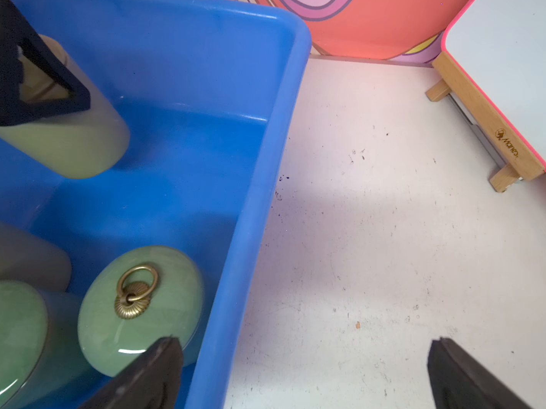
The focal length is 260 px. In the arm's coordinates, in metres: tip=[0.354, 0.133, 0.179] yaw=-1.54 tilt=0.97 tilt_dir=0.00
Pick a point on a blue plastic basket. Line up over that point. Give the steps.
Blue plastic basket: at (195, 62)
Where the gripper would land: (302, 356)
Offset right in the image ≈ -0.139 m
Offset up in the image ≈ 0.292 m
Image right, in the arm's axes = (cos(yaw), sin(yaw)) = (cos(-1.54), sin(-1.54)) = (0.031, -1.000)
Image up, in the arm's axes = (-sin(yaw), cos(yaw)) = (1.000, 0.031)
Move = offset right · image right + offset up · image up = -0.139 · (0.031, -1.000) + 0.292 · (1.000, 0.031) = (0.288, 0.148) m
Goal = tip + move = (0.354, 0.133) + (0.288, 0.148) = (0.642, 0.281) m
Length of the move = √(0.288² + 0.148²) = 0.324 m
Lined up before moving (within 0.02 m)? 0.324 ≥ 0.02, so no
